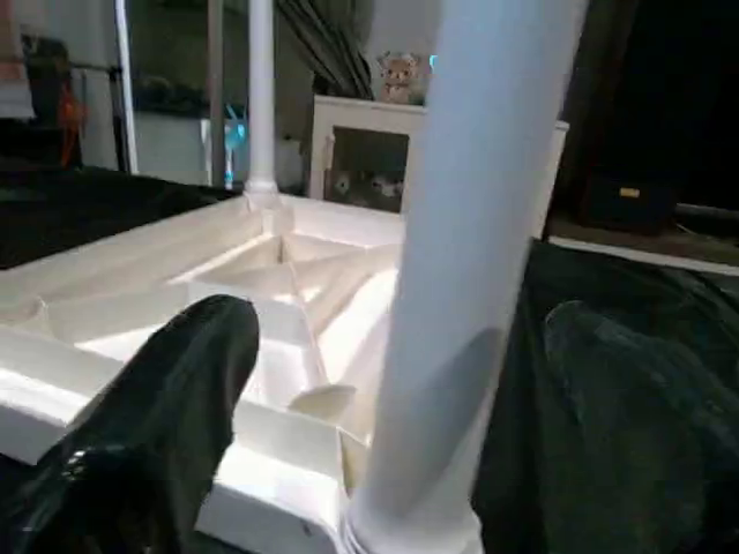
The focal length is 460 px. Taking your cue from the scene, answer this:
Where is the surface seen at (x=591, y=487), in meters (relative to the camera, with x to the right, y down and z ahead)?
(0.116, 0.108, 0.237)

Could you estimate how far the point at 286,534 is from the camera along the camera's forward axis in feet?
0.61

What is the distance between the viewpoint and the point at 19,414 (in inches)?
8.62

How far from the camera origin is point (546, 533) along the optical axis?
20.8cm

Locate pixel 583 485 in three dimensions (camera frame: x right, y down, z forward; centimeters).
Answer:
(11.2, 10.7, 23.9)

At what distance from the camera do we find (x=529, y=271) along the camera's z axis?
0.55 m

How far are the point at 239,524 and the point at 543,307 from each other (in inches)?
14.01

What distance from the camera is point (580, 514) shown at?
22.0cm

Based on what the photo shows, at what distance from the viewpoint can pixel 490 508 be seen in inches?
8.67

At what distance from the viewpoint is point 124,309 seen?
34.1cm

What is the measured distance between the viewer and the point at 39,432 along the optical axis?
21.7 centimetres

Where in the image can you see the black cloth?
(624, 381)
